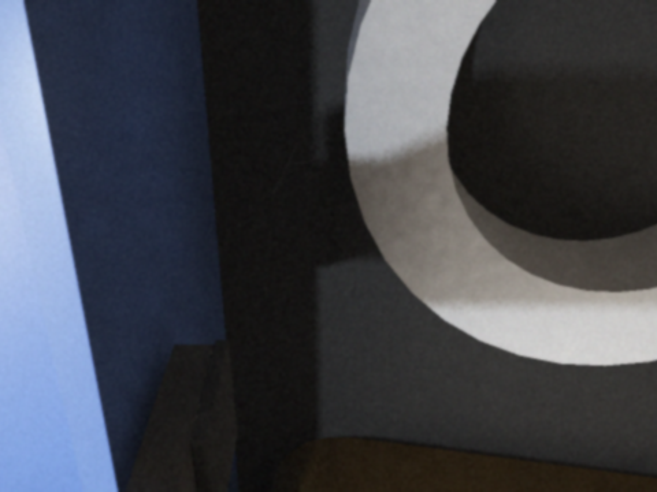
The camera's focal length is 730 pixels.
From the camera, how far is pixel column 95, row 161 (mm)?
90 mm.
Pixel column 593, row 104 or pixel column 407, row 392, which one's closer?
Pixel column 593, row 104.
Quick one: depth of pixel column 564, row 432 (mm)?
204 mm.
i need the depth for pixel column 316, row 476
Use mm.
194 mm.
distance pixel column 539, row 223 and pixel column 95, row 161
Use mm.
115 mm.
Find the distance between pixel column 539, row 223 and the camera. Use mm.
173 mm.
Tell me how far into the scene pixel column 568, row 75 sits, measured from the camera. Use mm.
157 mm.
